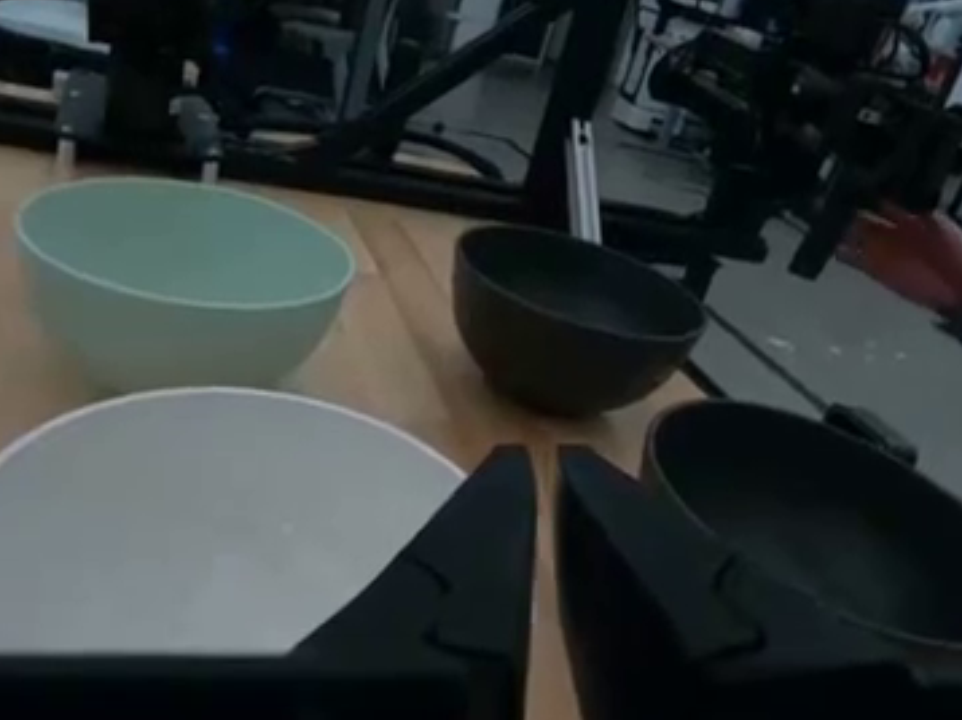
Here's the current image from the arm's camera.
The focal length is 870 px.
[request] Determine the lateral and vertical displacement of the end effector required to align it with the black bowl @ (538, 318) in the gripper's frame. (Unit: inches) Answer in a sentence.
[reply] In the gripper's frame, pointing the fingers straight at the black bowl @ (538, 318) calls for a shift of 0.8 in to the right and 3.4 in down.
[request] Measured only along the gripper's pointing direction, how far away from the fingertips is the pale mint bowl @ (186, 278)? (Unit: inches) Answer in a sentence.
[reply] In the gripper's forward direction, the gap from the tips to the pale mint bowl @ (186, 278) measures 14.6 in.
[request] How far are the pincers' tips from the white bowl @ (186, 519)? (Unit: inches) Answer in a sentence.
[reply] The Euclidean distance from the gripper fingertips to the white bowl @ (186, 519) is 8.5 in.
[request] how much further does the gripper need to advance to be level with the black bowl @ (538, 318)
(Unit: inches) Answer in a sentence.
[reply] Along where the gripper points, the separation between its tips and the black bowl @ (538, 318) is 12.9 in.
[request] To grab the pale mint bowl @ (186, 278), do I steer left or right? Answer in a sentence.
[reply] Measured against the claw, the pale mint bowl @ (186, 278) lies left.
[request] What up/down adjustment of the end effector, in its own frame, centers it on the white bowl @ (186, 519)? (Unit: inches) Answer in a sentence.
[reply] The up/down offset of the white bowl @ (186, 519) from the tool axis, in the end effector's frame, is 3.9 in down.
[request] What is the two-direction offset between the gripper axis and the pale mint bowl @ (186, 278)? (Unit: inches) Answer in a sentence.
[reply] To center the pale mint bowl @ (186, 278) on the tool axis, the gripper moves 6.8 in to the left and 3.0 in down.
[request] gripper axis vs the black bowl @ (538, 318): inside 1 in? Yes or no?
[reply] No
